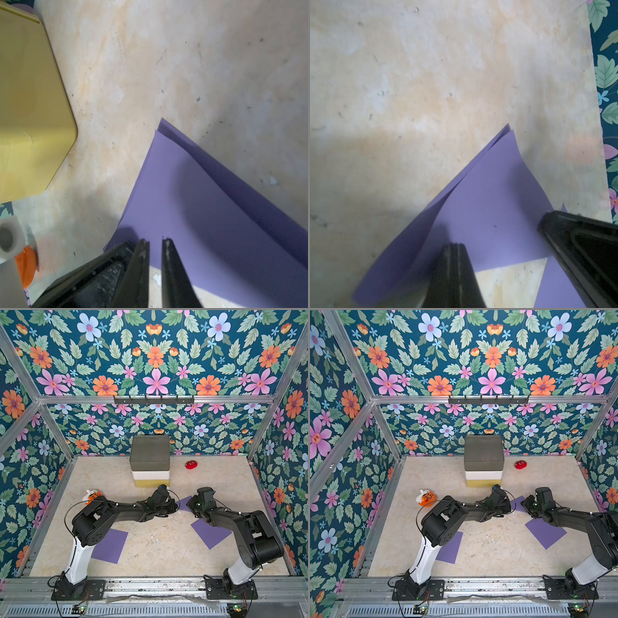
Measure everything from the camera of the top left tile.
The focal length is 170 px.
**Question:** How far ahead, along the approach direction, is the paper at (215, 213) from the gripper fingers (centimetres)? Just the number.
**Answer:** 1.3

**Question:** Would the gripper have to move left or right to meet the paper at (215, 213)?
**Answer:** right

